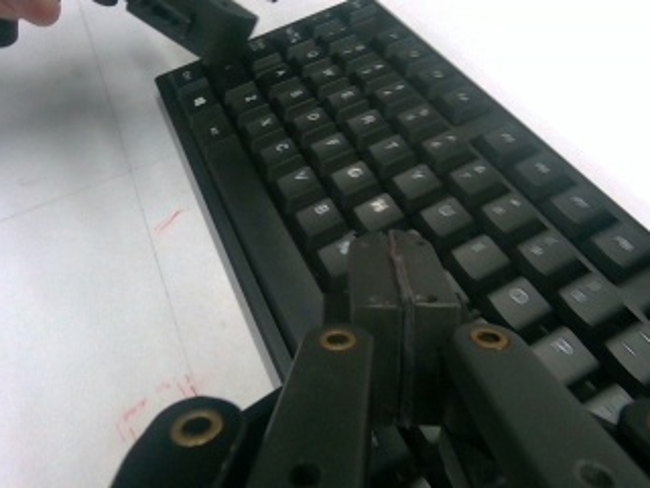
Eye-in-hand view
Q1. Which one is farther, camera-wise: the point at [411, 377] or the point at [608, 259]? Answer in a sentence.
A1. As for the point at [411, 377] and the point at [608, 259], the farther away is the point at [608, 259].

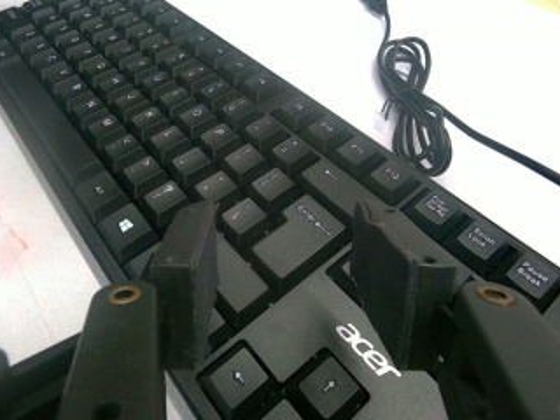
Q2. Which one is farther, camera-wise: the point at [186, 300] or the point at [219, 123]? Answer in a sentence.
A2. As for the point at [186, 300] and the point at [219, 123], the farther away is the point at [219, 123].

